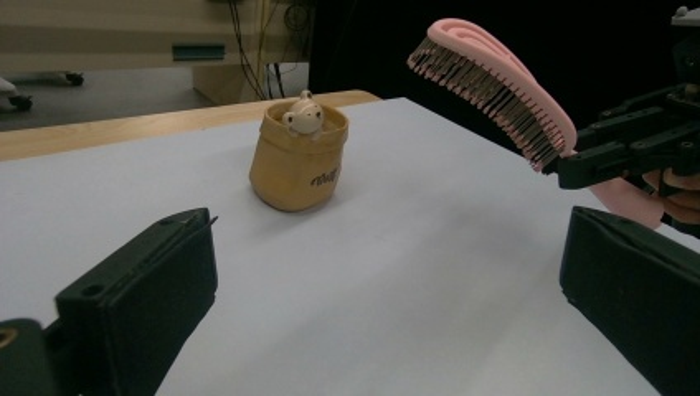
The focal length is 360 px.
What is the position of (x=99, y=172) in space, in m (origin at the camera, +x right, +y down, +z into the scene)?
(-0.221, -0.023, 0.314)

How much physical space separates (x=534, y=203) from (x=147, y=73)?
7.463 feet

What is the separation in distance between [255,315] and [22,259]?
0.501 ft

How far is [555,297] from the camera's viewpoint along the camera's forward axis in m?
0.31

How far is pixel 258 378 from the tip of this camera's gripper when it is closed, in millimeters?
141

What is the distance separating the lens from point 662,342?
65mm

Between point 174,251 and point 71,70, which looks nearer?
point 174,251

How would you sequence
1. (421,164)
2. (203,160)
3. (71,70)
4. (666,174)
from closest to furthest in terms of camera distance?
1. (666,174)
2. (203,160)
3. (421,164)
4. (71,70)

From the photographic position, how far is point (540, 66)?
111.5cm

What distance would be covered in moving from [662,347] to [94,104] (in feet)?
6.76

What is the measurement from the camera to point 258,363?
0.21 m

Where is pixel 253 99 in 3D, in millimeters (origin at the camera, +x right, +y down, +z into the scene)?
(-464, -471, 1709)

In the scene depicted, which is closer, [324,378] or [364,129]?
[324,378]

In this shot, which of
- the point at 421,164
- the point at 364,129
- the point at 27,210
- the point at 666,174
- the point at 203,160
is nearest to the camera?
the point at 666,174

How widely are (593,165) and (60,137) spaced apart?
487 millimetres

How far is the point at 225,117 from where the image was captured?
49.7 centimetres

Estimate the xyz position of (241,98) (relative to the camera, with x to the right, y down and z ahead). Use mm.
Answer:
(-527, -486, 1735)

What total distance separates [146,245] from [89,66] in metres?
1.48

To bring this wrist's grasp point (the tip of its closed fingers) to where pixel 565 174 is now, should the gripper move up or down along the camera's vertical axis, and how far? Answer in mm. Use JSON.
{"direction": "up", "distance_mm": 24}

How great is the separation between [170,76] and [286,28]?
90.4 centimetres

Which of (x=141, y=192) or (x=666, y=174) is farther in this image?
(x=141, y=192)

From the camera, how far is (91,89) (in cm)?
175.5

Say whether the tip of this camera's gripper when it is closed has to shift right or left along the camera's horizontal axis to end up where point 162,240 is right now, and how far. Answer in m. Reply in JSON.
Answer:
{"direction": "left", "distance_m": 0.047}

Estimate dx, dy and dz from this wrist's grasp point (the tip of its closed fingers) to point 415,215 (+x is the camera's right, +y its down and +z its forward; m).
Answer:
(0.057, 0.010, 0.255)

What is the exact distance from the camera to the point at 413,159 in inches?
18.83

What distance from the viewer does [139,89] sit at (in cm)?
187.0

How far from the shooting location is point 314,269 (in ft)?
0.91
